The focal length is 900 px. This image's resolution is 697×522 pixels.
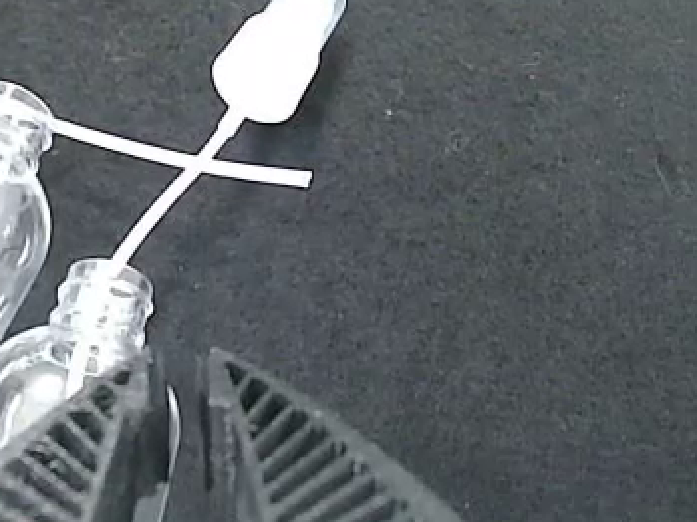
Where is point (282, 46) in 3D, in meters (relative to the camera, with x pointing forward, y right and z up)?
(0.226, -0.016, 0.054)

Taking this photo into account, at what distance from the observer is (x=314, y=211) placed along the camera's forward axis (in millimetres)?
222

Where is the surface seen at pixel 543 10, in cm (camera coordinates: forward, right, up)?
(26.9, 5.6, 7.2)

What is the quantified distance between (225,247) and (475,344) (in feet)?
0.21

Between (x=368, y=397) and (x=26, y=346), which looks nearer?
(x=26, y=346)

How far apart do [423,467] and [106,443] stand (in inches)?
3.81

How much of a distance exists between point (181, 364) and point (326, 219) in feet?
0.17

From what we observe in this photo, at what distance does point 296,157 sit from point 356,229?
2.5cm

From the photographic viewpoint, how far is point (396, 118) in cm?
24.1

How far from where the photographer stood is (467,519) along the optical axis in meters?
0.19

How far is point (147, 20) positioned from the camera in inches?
9.54

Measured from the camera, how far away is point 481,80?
252mm

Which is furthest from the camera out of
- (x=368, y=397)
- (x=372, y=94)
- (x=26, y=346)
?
(x=372, y=94)

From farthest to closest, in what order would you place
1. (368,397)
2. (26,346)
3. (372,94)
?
(372,94) → (368,397) → (26,346)

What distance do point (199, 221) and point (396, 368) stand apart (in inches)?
2.30

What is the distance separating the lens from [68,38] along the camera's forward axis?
0.769 feet

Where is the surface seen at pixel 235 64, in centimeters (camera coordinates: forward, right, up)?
(22.3, -2.8, 4.9)

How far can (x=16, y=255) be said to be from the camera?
0.18 meters

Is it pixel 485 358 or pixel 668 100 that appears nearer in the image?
pixel 485 358

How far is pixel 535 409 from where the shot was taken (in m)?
0.21

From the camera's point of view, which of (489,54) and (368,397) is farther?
(489,54)

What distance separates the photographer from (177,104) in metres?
0.23

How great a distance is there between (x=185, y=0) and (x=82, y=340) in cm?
11.9
